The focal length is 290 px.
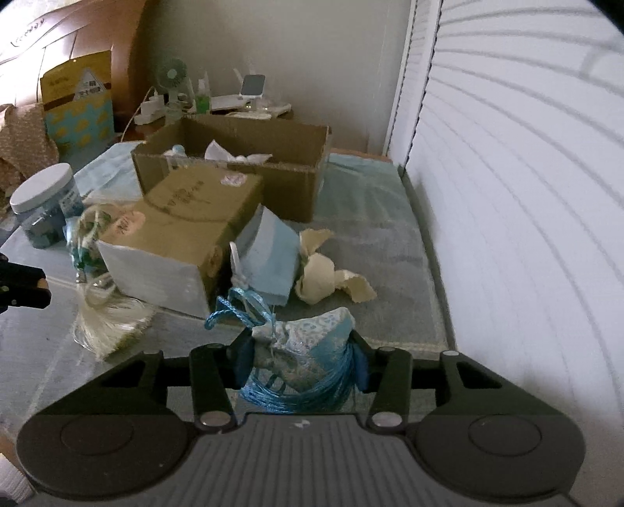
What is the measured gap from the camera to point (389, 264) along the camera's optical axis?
0.858ft

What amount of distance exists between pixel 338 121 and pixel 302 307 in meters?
0.88

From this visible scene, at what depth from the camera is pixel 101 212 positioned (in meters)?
0.22

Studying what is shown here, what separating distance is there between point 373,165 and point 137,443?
461mm

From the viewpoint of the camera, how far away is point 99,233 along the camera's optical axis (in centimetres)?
21.1

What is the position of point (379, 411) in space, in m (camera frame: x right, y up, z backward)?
(0.017, -0.032, -0.058)

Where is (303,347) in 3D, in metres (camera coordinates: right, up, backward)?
(0.000, -0.032, -0.118)

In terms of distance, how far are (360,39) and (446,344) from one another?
920 mm

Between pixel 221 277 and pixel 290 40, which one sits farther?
pixel 290 40

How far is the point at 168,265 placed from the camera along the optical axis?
0.18 meters

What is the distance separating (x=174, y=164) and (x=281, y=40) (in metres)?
0.77

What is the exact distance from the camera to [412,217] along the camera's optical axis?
13.08 inches

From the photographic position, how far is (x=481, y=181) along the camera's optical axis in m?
0.21

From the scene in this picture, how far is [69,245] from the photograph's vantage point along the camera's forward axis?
0.694 feet

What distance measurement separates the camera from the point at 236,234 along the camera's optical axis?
0.743 ft

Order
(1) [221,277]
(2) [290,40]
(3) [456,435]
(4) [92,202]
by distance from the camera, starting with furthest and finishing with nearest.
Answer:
1. (2) [290,40]
2. (4) [92,202]
3. (1) [221,277]
4. (3) [456,435]

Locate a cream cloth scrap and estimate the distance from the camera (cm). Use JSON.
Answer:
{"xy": [328, 273], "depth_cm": 21.4}

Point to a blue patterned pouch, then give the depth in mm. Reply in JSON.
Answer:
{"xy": [312, 347], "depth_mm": 118}

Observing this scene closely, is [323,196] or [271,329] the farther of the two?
[323,196]
